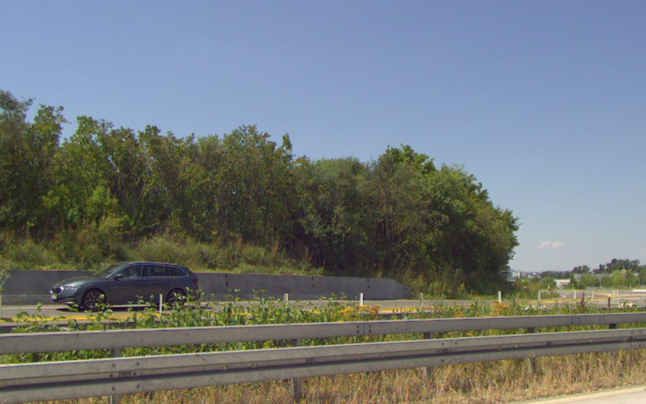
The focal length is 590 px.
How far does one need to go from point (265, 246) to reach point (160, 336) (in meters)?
22.0

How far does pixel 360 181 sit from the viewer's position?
33126mm

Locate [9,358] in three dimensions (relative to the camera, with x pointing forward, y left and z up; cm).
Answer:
(561, 317, -150)

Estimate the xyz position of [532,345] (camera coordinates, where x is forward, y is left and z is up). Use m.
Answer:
(8.20, -2.83, -1.88)

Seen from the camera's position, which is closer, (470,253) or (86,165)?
(86,165)

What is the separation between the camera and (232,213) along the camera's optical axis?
27.8 m

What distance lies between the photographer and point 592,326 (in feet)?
35.3

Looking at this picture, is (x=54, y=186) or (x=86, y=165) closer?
(x=54, y=186)

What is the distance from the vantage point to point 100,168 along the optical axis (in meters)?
23.7

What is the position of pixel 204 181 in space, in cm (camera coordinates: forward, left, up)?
(2807, 568, 94)

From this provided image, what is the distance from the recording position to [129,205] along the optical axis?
24.1 m

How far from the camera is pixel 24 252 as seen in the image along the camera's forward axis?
63.3 feet

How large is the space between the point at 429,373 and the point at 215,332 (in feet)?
10.0

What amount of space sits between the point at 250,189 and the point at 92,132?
7984mm

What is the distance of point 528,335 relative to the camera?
812 cm

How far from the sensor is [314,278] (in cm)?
2771

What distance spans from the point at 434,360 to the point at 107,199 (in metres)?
18.7

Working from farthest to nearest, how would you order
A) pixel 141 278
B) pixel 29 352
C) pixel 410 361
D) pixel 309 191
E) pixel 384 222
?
1. pixel 384 222
2. pixel 309 191
3. pixel 141 278
4. pixel 410 361
5. pixel 29 352

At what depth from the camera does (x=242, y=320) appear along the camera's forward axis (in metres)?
6.89

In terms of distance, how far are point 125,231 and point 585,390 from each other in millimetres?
19275

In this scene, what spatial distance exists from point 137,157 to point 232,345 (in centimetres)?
1985

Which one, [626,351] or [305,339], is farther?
[626,351]

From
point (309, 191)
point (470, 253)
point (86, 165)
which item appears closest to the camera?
point (86, 165)
